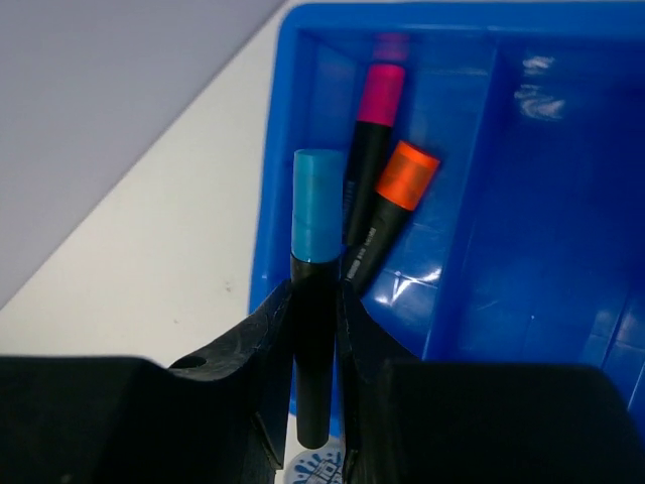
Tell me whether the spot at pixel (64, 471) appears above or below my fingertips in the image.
In the image, the spot at pixel (64, 471) is below the fingertips.
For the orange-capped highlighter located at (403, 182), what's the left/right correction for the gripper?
0.046 metres right, approximately.
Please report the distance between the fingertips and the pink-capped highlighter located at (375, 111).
0.120 metres, roughly.
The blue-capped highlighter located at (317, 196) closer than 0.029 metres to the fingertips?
no
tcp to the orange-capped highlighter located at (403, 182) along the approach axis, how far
About 0.088 metres.
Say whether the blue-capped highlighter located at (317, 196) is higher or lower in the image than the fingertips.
In the image, the blue-capped highlighter located at (317, 196) appears higher than the fingertips.
